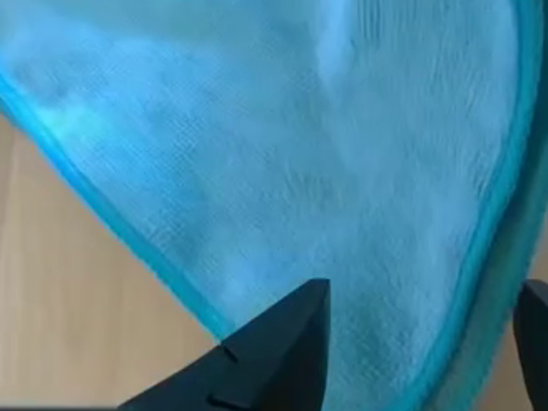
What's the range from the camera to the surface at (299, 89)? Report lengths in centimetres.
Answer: 15.7 centimetres
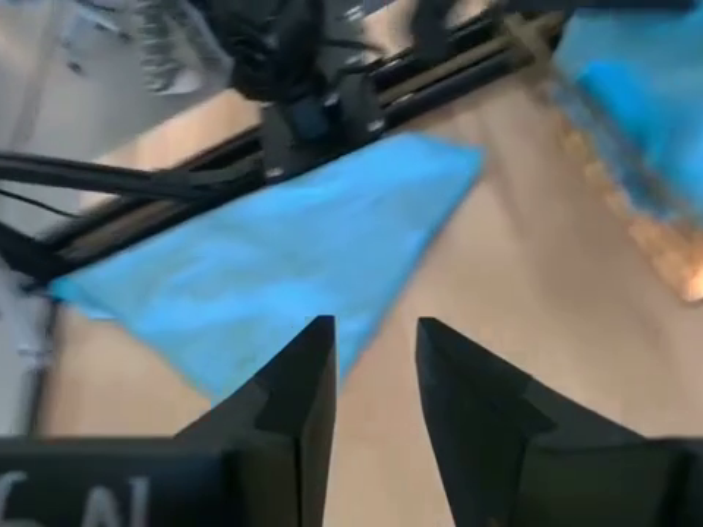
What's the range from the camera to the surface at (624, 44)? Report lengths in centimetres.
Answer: 32.7 centimetres
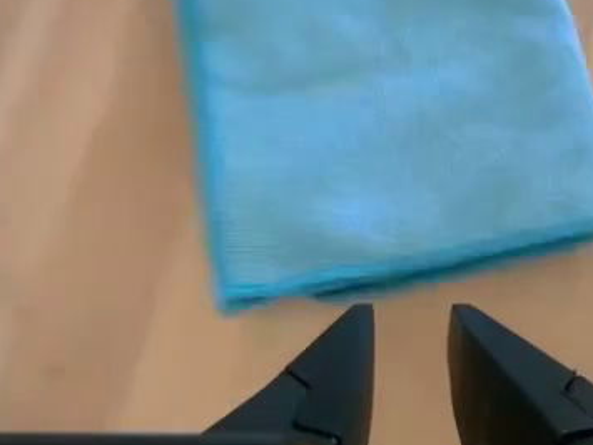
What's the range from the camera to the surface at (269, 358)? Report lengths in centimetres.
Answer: 19.9 centimetres
